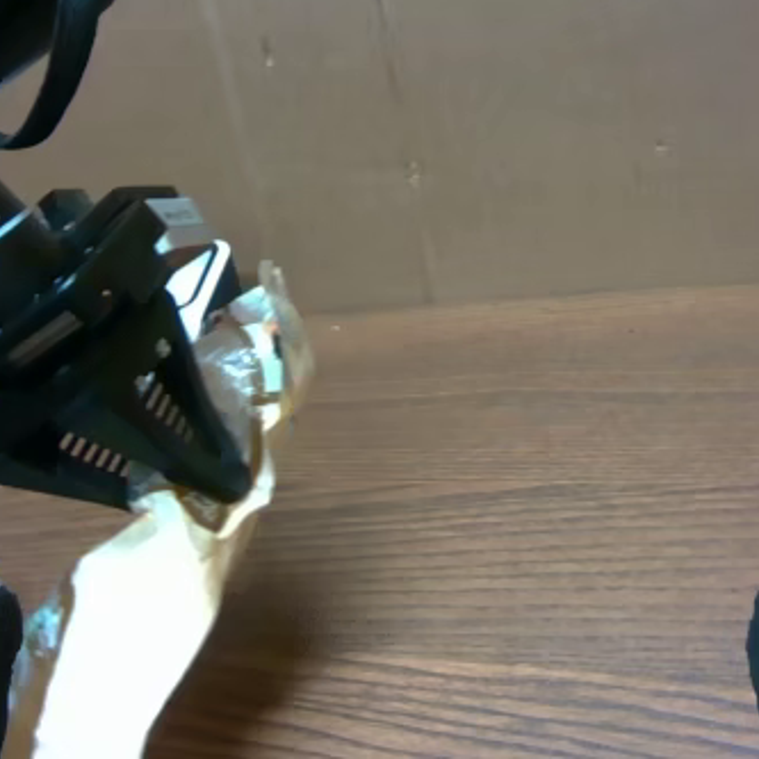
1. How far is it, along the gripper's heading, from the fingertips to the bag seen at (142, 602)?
0.108 m.
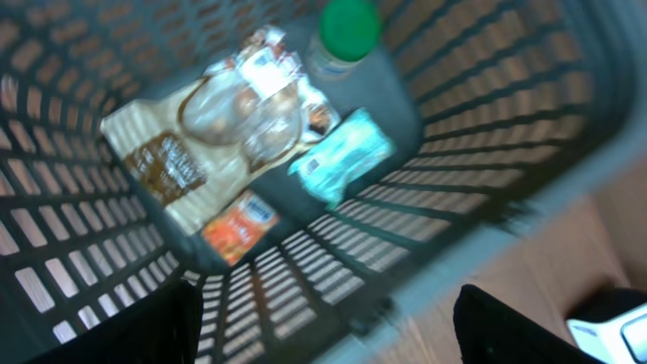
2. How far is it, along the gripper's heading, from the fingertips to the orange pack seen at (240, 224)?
0.240 m.
